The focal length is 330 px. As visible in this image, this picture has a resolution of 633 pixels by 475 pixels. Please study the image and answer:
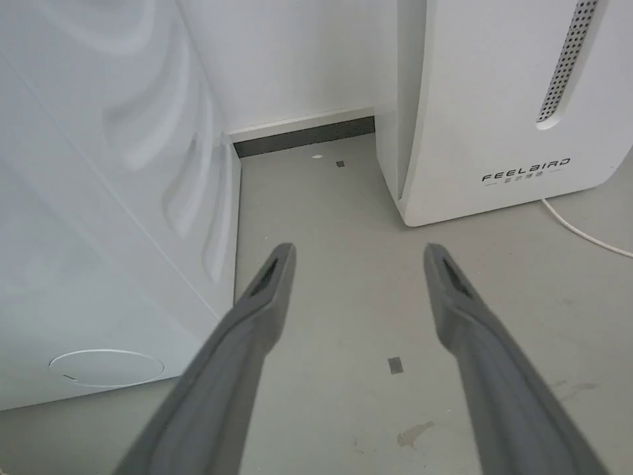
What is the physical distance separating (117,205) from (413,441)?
381mm

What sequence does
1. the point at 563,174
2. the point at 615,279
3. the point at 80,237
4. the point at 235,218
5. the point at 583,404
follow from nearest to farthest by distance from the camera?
1. the point at 80,237
2. the point at 583,404
3. the point at 615,279
4. the point at 563,174
5. the point at 235,218

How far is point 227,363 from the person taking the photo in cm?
7.1

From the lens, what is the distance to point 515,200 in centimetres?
51.6

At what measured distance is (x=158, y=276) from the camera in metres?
0.32

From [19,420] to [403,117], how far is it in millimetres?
661

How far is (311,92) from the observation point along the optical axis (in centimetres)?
71.2

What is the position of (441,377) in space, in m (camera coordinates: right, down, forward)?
(0.157, 0.176, 0.393)

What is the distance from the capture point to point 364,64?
66.5 centimetres

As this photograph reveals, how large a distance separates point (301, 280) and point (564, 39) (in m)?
0.46

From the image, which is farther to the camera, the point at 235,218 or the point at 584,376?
the point at 235,218

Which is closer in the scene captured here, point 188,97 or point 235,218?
point 188,97

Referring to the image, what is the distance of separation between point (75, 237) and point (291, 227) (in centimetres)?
40.1

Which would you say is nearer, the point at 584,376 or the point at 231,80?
the point at 584,376

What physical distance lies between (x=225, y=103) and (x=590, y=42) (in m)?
0.65

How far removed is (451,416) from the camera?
362 millimetres

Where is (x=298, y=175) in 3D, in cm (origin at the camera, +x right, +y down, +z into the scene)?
(-3.9, -13.9, 72.9)

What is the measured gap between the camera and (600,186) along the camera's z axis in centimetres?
53.1

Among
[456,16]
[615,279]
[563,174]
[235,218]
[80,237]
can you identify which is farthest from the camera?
[235,218]

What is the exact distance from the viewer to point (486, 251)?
19.62 inches

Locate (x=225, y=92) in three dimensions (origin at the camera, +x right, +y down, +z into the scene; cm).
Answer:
(-19.1, -30.8, 70.7)

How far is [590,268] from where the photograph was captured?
0.44 metres

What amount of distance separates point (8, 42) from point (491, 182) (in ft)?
1.72
